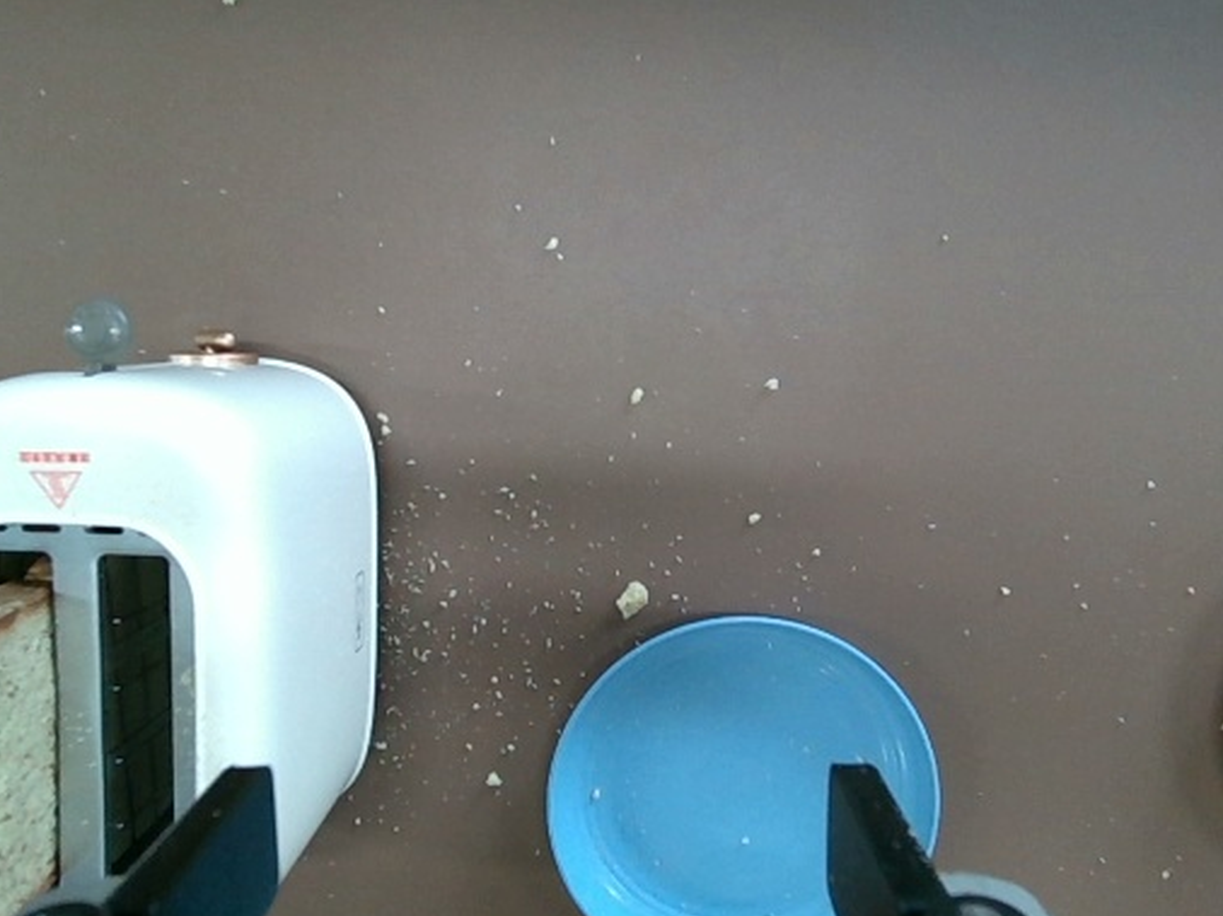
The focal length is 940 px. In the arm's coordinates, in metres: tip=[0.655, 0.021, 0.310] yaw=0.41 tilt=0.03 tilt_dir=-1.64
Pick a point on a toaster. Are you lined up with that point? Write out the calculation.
Toaster: pixel (196, 491)
Spot straight below the gripper: (604, 482)
Offset right in the picture: about -0.134 m
Offset up in the picture: about 0.026 m
Picture right, in the arm's axes = (cos(yaw), sin(yaw)) = (cos(0.41), sin(0.41)) = (0.917, 0.399)
Picture up, in the arm's axes = (-sin(yaw), cos(yaw)) = (-0.399, 0.917)
Move = offset right * picture right + offset up * picture up = -0.134 * (0.917, 0.399) + 0.026 * (-0.399, 0.917) = (-0.133, -0.030) m
Goal = tip + move = (0.655, 0.021) + (-0.133, -0.030) = (0.522, -0.009) m
Distance to move = sqrt((-0.133)^2 + (-0.030)^2) = 0.136 m
Lined up (within 0.02 m)? 0.136 >= 0.02, so no
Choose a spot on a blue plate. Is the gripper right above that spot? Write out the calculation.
Blue plate: pixel (694, 757)
Spot straight below the gripper: (604, 482)
Offset right in the picture: about 0.045 m
Offset up in the picture: about -0.145 m
Picture right, in the arm's axes = (cos(yaw), sin(yaw)) = (cos(0.41), sin(0.41)) = (0.917, 0.399)
Picture up, in the arm's axes = (-sin(yaw), cos(yaw)) = (-0.399, 0.917)
Move = offset right * picture right + offset up * picture up = 0.045 * (0.917, 0.399) + (-0.145) * (-0.399, 0.917) = (0.099, -0.115) m
Goal = tip + move = (0.655, 0.021) + (0.099, -0.115) = (0.754, -0.094) m
Distance to move = sqrt(0.099^2 + (-0.115)^2) = 0.152 m
Lined up (within 0.02 m)? 0.152 >= 0.02, so no
